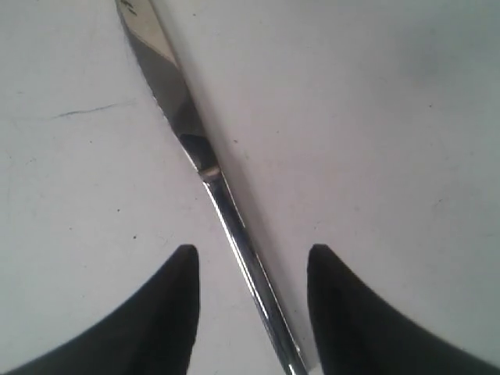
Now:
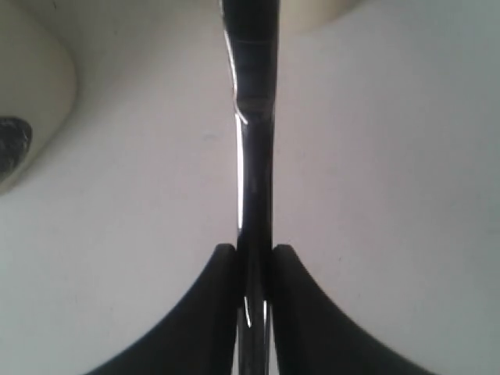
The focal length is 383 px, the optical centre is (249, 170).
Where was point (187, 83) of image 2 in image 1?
[27, 28]
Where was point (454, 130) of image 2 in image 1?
[443, 110]
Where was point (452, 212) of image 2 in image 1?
[437, 224]
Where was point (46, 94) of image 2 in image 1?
out of view
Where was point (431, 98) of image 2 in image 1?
[415, 62]
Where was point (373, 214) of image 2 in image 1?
[335, 233]
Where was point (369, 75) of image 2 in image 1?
[329, 23]
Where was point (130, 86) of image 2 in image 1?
out of view
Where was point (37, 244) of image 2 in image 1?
out of view
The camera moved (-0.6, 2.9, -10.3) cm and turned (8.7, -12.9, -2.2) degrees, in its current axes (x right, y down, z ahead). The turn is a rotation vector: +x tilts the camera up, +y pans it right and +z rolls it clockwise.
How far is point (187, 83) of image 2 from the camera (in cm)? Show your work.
Match in image 1: (27, 28)
Lens distortion: small
Corrected for the turn = (27, 28) rotated by (-8.7, 12.9, 2.2) degrees = (141, 95)
Parallax in x = 141 - 187 = -46 px
Pixels from centre = 141 - 249 = -108 px
Depth = (focal length * move right - pixels from centre * move ahead) / parallax = (383 * (-0.6) - (-108) * (-10.3)) / (-46) = (-229.8 - 1112.4) / (-46) = -1342.2 / (-46) = 29.2 cm
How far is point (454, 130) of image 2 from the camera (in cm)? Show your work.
Match in image 1: (443, 110)
Lens distortion: small
Corrected for the turn = (443, 110) rotated by (-8.7, 12.9, 2.2) degrees = (566, 174)
Parallax in x = 566 - 454 = 112 px
Pixels from centre = 566 - 249 = 317 px
Depth = (focal length * move right - pixels from centre * move ahead) / parallax = (383 * (-0.6) - 317 * (-10.3)) / 112 = (-229.8 - (-3265.1)) / 112 = 3035.3 / 112 = 27.1 cm
